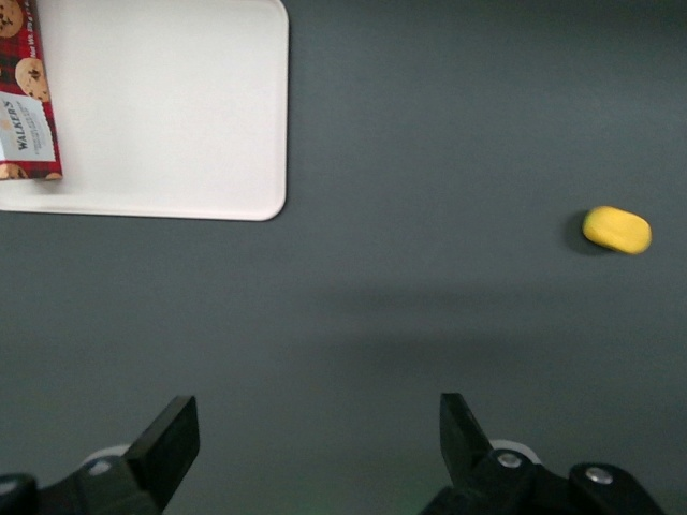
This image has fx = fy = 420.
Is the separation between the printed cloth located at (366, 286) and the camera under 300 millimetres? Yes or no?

Not in this picture.

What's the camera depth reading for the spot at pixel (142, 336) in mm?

572 millimetres.

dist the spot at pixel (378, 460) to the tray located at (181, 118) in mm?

555 millimetres.

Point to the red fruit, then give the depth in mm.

Not in view.

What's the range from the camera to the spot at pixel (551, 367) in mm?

605 millimetres.

